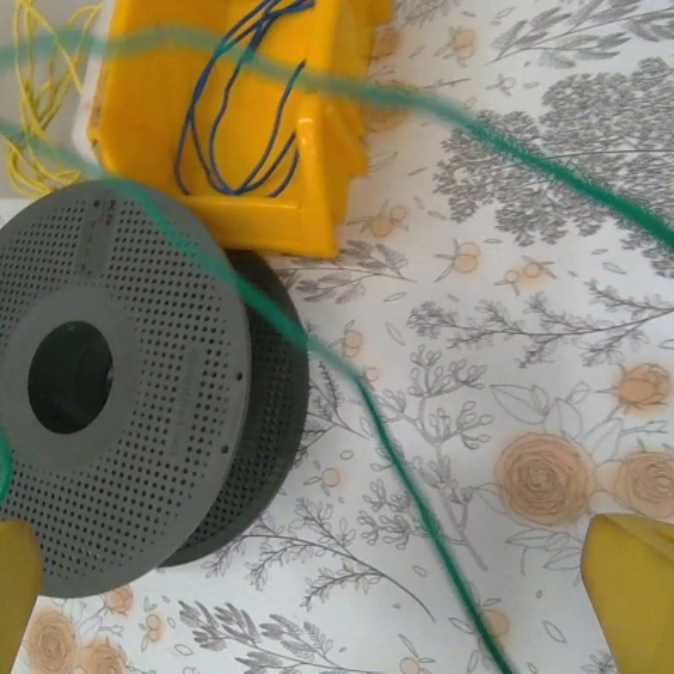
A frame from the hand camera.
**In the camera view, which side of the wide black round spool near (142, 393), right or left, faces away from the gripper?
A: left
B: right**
A

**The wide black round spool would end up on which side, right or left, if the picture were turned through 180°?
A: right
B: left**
A

